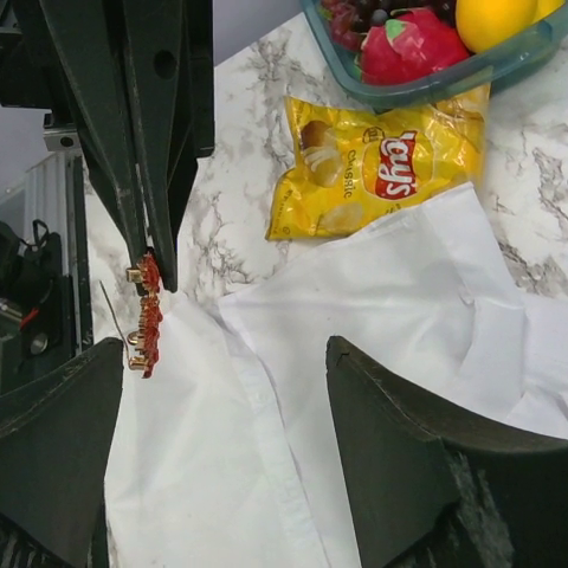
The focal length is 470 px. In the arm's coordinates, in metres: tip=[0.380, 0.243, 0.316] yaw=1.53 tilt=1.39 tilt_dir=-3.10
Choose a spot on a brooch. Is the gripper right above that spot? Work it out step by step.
Brooch: at (147, 320)
Going straight down, the gripper lands at: (382, 461)
Error right in the picture ~ -0.027 m
Error up in the picture ~ 0.012 m
Picture right, in the arm's axes = (cos(yaw), sin(yaw)) = (cos(1.53), sin(1.53)) = (0.041, 0.999)
Picture up, in the arm's axes = (-sin(yaw), cos(yaw)) = (-0.999, 0.041)
Move = error right * picture right + error up * picture up = -0.027 * (0.041, 0.999) + 0.012 * (-0.999, 0.041) = (-0.013, -0.026) m
Goal = tip + move = (0.380, 0.243) + (-0.013, -0.026) = (0.367, 0.217) m
Length of the move = sqrt((-0.013)**2 + (-0.026)**2) = 0.029 m
Lined up (within 0.02 m)? 0.029 >= 0.02, so no
